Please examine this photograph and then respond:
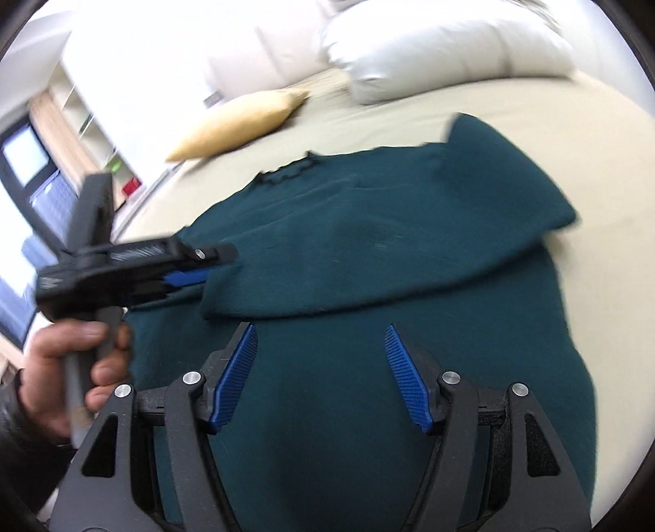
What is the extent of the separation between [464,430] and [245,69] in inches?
80.18

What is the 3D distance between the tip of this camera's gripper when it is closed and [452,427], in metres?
0.085

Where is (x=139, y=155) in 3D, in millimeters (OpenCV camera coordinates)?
(-1664, -980, 1722)

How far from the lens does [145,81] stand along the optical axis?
4.708 ft

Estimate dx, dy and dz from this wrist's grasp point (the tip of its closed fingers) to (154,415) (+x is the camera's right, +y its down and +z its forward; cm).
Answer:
(-5.5, 1.3, -7.2)

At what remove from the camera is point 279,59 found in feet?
4.276

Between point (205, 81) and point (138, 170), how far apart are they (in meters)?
1.056

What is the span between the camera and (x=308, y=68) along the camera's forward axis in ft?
4.420

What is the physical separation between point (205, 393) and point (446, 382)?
0.081 m

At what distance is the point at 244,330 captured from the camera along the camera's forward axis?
11.0cm

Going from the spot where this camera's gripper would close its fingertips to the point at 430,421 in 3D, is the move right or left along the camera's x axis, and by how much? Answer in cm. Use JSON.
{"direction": "right", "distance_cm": 3.2}

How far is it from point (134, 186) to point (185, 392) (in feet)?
9.645

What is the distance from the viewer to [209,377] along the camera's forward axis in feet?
0.251

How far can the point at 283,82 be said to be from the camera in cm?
144.3

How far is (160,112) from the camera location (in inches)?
67.30

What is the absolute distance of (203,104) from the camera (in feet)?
5.704

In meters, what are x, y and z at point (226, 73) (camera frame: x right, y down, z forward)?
(-0.711, -1.411, 1.403)

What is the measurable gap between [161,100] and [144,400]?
8.547 ft

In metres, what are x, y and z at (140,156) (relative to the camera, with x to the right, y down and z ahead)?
(-1.648, -0.973, 1.724)

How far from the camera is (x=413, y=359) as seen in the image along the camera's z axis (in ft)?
0.290
